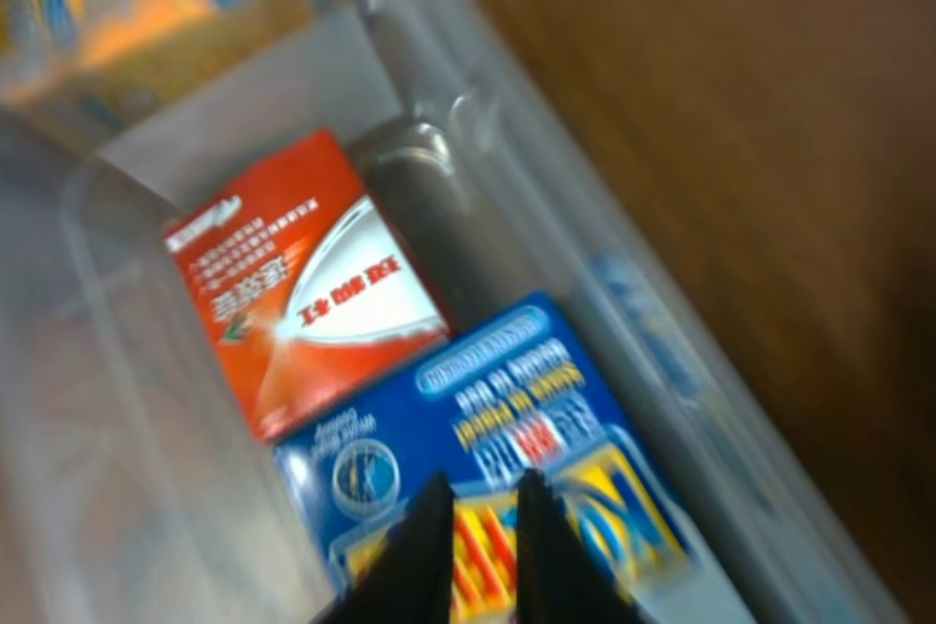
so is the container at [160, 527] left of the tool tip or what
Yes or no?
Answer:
yes
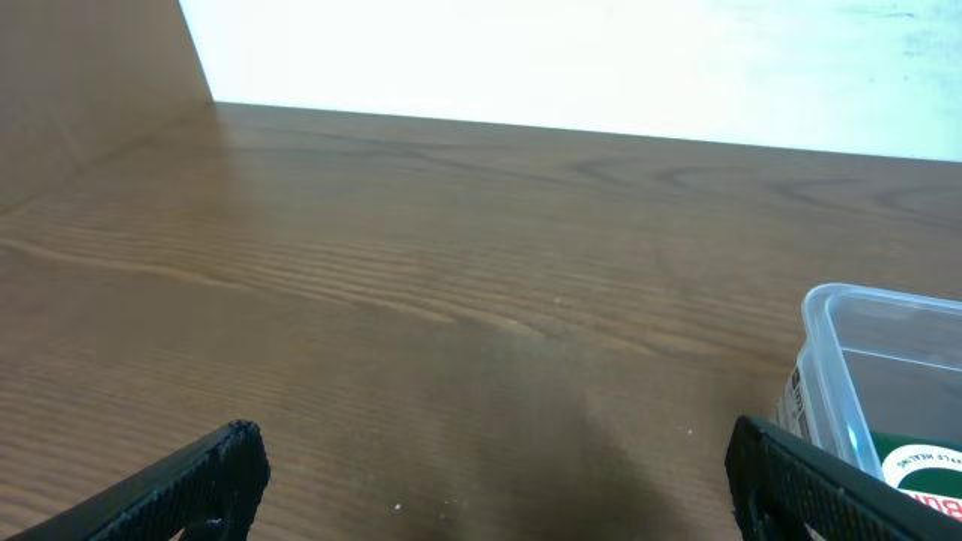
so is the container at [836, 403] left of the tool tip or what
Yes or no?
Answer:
no
